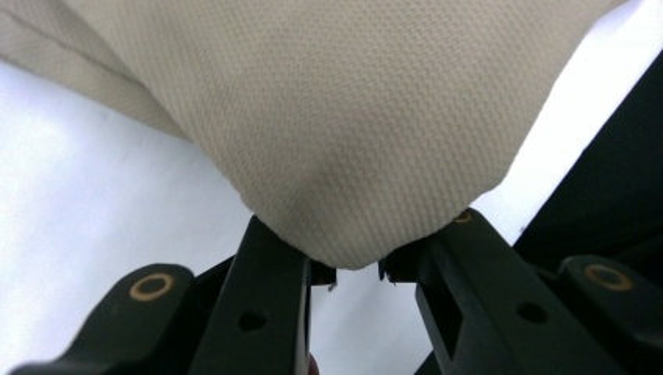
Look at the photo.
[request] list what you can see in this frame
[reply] tan fabric, black gripper fingers, white surface, dark area at right
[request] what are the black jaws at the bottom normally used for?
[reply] gripping and holding objects
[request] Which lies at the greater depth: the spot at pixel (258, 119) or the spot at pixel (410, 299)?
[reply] spot at pixel (410, 299)
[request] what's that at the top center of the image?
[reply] a beige textured cloth
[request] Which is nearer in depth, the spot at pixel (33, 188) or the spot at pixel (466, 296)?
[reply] spot at pixel (466, 296)
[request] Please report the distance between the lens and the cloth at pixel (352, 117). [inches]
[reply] 2.9
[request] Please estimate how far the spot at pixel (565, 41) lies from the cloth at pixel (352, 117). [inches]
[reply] 2.0
